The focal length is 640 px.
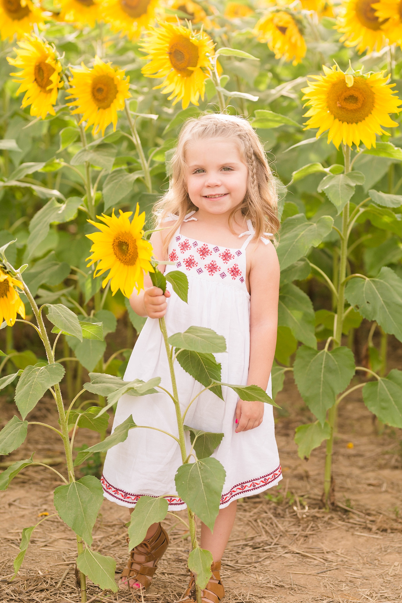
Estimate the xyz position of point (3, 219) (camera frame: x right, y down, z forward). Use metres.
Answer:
(-1.01, -0.42, 3.26)

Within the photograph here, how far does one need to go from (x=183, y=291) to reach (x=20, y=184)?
130 cm

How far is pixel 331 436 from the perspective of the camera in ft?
8.24

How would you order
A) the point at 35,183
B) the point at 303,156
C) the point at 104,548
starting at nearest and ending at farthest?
the point at 104,548 < the point at 303,156 < the point at 35,183

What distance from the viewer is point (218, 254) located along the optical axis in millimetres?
1988

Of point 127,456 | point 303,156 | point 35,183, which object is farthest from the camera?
point 35,183

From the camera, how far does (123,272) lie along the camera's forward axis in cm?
164

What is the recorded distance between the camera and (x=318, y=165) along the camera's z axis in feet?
7.57

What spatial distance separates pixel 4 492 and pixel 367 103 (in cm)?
219

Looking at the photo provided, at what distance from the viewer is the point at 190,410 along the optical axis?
6.51 feet

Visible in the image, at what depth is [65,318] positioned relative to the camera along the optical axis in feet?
5.46

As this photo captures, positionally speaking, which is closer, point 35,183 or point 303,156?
point 303,156

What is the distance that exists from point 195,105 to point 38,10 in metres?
1.09

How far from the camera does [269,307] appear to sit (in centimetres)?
199

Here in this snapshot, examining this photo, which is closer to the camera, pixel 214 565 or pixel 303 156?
pixel 214 565

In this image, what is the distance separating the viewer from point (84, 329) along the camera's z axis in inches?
72.5

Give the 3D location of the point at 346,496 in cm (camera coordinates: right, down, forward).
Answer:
(65, 87, 285)

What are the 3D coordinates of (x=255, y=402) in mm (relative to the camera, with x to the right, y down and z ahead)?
(166, 306, 1934)

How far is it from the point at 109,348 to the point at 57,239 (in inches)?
46.7

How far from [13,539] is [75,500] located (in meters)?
0.91

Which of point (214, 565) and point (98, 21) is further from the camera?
point (98, 21)

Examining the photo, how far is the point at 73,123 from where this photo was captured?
119 inches

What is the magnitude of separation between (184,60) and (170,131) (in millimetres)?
763
